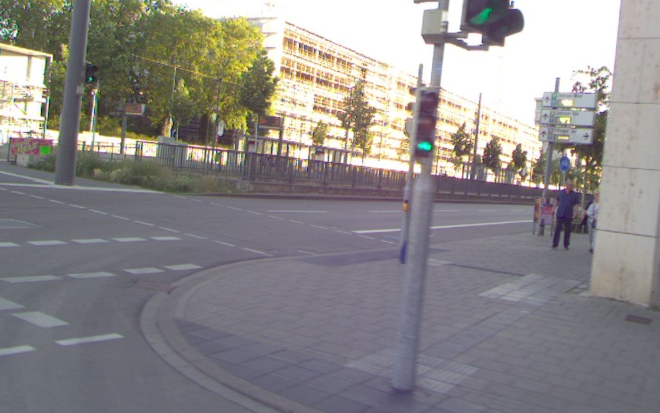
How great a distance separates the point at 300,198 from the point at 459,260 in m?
13.2

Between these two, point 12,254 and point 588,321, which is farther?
point 12,254

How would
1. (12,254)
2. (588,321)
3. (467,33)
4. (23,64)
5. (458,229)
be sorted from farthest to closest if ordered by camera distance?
(23,64)
(458,229)
(12,254)
(588,321)
(467,33)

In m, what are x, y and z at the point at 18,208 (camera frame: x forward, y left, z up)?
(12.72, 5.77, -0.02)

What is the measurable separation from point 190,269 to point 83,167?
16.3 metres

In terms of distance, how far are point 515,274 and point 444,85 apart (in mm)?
7278

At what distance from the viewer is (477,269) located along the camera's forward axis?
11260 millimetres

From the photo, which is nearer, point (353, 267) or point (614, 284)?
point (614, 284)

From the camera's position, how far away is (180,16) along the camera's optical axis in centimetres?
7828

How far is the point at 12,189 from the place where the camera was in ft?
52.3

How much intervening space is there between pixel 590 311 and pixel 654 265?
1484mm

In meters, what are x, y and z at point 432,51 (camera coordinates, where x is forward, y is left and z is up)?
(4.66, -0.75, 1.08)

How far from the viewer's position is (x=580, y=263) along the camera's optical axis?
532 inches

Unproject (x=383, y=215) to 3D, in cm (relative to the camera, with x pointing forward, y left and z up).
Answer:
(2303, -191, -29)

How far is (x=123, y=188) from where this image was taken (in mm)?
19937

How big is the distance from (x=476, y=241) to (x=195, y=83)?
61148 mm

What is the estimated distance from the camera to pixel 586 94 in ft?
67.8

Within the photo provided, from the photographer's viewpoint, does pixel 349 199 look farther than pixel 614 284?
Yes

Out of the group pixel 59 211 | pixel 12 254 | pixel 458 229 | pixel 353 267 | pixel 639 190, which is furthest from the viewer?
pixel 458 229

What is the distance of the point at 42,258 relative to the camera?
8.44 m

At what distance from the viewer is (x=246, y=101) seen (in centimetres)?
3427

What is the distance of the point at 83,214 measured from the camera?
13.1m

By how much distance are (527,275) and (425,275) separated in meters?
6.94
